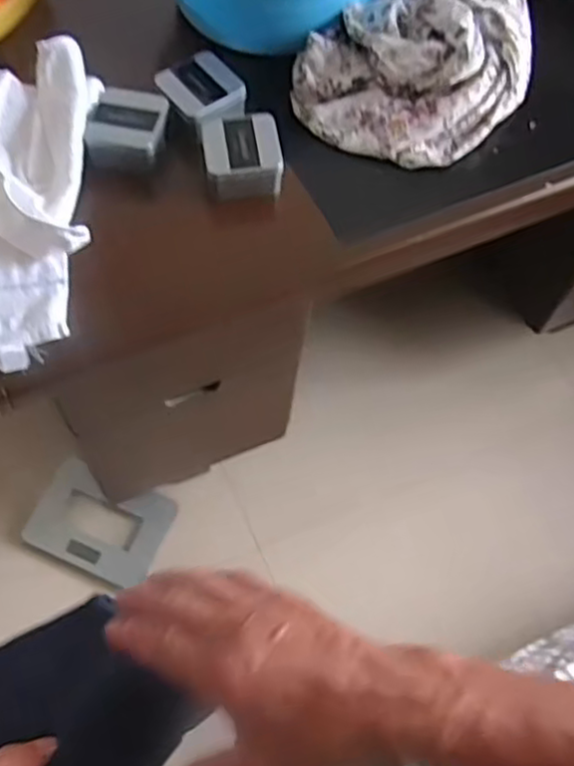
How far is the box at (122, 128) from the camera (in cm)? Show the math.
Endpoints: (86, 128), (166, 128)
Real size ≈ 9.6 cm
Size in pixels = 166 - 86 = 80 px
Focal length ≈ 690 px
Distance from the camera = focal length · real size / size in pixels = 690 · 9.6 / 80 = 82.8 cm
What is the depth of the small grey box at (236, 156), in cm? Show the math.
Endpoints: (243, 113), (243, 199)
Real size ≈ 10.0 cm
Size in pixels = 199 - 113 = 86 px
Distance from the camera = focal length · real size / size in pixels = 690 · 10.0 / 86 = 80.2 cm
